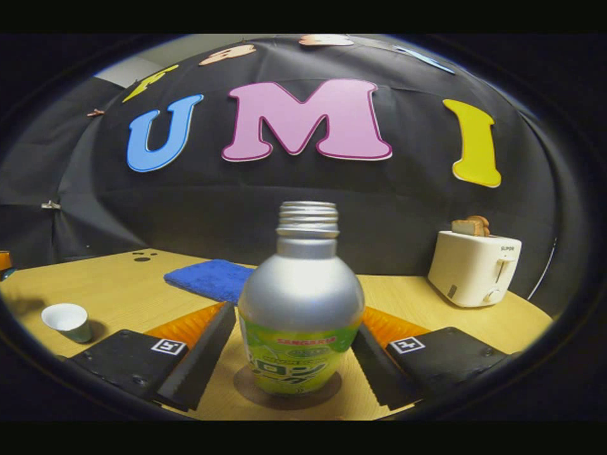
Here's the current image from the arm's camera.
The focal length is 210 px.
> Estimate the extra distance from the camera to point <189, 175> compared with point <374, 138>. (Unit: cm)
7.4
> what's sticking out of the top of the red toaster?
the toaster is actually white, and what's sticking out looks like bread.
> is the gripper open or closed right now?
it's open, with its two fingers spread apart.
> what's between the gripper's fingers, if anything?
a silver metal bottle with a green label
> Can you tell how far point <184, 198> is from the camera, in cm?
47.2
> Estimate how far from the lens the blue towel near <208, 279> is. (Unit: cm)
34.7
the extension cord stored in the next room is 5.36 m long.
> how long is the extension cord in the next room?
it's 5.36 m long.
> Which one is more distant from the lens: point <115, 269> or the wooden table near <133, 294>?
point <115, 269>
